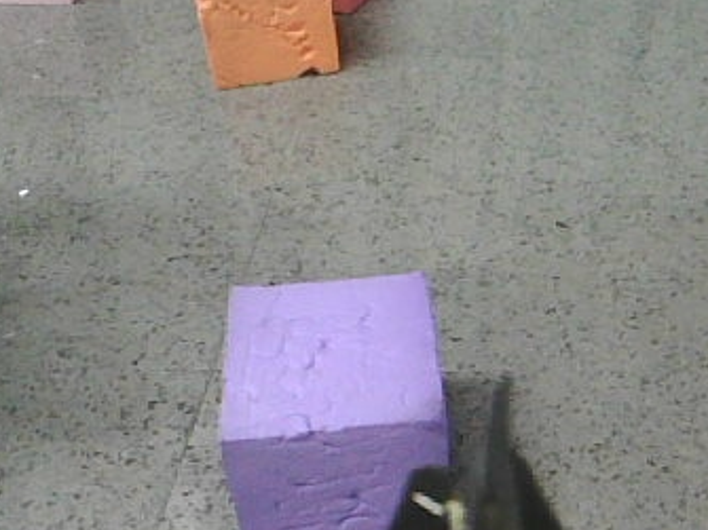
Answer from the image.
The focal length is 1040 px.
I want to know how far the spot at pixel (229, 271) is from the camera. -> Around 41.4 cm.
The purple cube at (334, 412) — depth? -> Around 27.1 cm.
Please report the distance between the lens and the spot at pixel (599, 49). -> Around 52.5 cm.
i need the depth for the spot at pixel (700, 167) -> Around 43.7 cm.
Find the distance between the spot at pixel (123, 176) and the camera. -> Around 47.3 cm.
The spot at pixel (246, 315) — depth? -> Around 30.3 cm.
